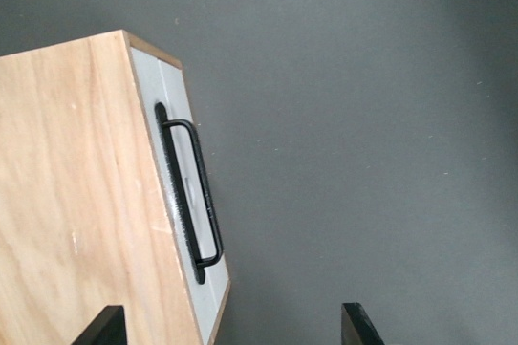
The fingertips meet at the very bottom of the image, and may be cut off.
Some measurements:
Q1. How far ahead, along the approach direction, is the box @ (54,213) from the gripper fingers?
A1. The box @ (54,213): 203 mm.

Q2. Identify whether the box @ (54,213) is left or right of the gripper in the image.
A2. Left, I think.

